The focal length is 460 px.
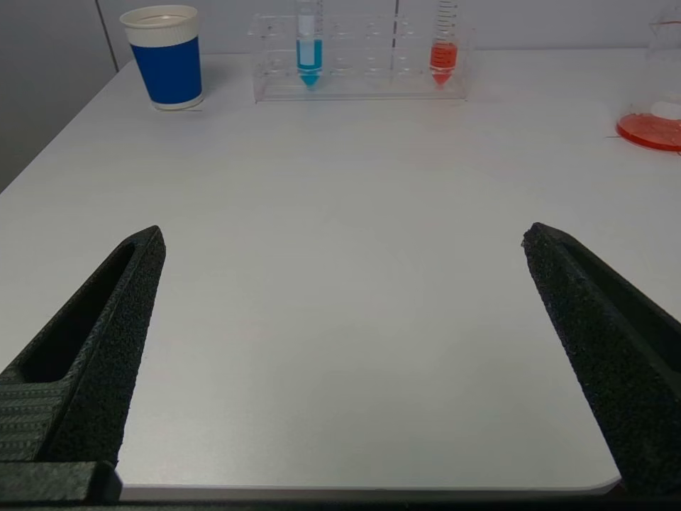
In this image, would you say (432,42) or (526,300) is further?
(432,42)

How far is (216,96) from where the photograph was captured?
1.740 ft

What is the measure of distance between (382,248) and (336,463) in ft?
0.52

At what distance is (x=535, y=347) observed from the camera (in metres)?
0.27

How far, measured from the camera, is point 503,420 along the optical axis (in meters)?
0.23

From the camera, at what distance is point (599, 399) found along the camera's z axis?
0.302 feet

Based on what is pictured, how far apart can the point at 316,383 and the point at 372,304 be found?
0.07 meters

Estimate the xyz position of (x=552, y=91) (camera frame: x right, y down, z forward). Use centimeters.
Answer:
(24.8, -19.2, 54.6)

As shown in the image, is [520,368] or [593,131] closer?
[520,368]

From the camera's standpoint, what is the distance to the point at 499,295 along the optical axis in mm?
298

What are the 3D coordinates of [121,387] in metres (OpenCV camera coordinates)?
(-0.043, 0.026, 0.087)

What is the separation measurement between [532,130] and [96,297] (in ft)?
1.55

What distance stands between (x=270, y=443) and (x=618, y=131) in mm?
451

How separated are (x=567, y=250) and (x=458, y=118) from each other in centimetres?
41.3

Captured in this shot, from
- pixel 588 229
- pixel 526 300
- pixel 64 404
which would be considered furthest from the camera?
pixel 588 229

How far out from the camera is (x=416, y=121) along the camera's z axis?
48.2cm

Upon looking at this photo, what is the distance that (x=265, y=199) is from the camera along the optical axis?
375 millimetres

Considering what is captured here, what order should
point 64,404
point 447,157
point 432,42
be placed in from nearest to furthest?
point 64,404 < point 447,157 < point 432,42

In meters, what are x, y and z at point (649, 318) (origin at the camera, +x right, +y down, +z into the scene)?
(0.057, 0.012, 0.088)

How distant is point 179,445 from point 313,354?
84 mm

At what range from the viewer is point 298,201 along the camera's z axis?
0.37m

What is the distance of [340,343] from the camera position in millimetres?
267

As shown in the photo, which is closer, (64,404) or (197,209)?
(64,404)
